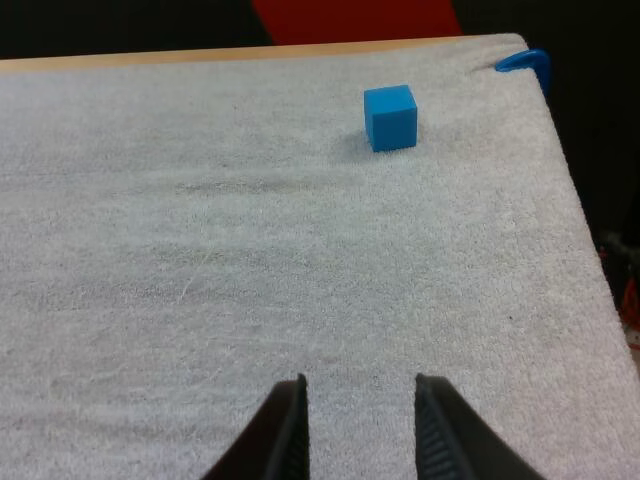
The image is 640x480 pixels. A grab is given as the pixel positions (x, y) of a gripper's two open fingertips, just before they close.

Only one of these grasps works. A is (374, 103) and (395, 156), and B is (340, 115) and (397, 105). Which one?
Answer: A

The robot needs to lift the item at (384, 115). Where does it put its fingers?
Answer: [[356, 132], [424, 123]]

